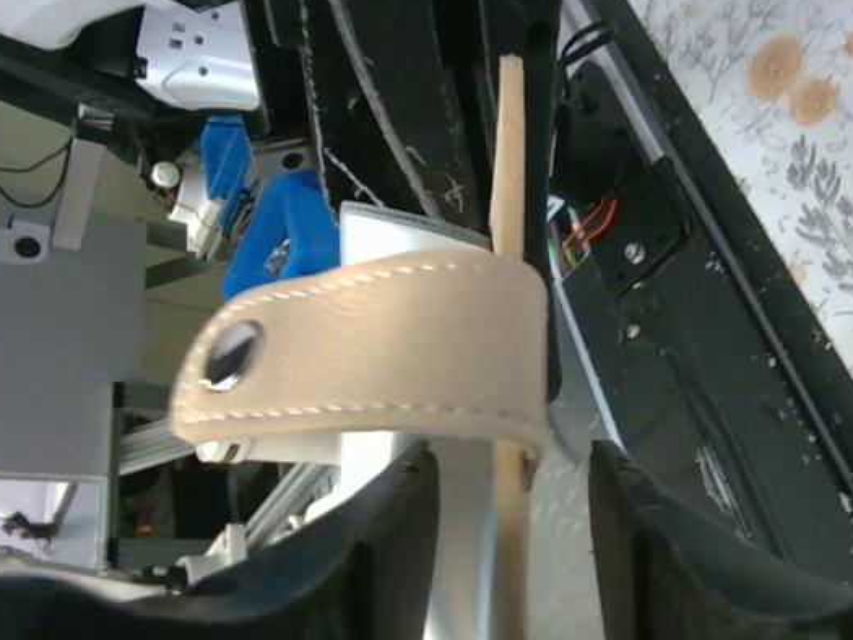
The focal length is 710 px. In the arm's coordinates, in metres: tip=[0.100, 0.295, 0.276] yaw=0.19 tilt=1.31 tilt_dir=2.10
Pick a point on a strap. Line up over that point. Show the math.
Strap: pixel (366, 364)
Going straight down, the gripper lands at: (513, 450)
Offset right in the picture ≈ 0.011 m, ignoring height (the point only appears left of the landing spot because of the viewpoint)
Offset up in the picture ≈ 0.010 m
Picture right, in the arm's axes = (cos(yaw), sin(yaw)) = (cos(0.19), sin(0.19)) = (0.982, 0.189)
Picture up, in the arm's axes = (-sin(yaw), cos(yaw)) = (-0.189, 0.982)
Move = offset right × picture right + offset up × picture up = 0.011 × (0.982, 0.189) + 0.010 × (-0.189, 0.982) = (0.009, 0.012) m
Target = tip + move = (0.100, 0.295) + (0.009, 0.012) = (0.109, 0.307) m
Distance to move = √(0.009² + 0.012²) = 0.015 m
Lined up to begin with (within 0.02 m)? 0.015 < 0.02, so yes
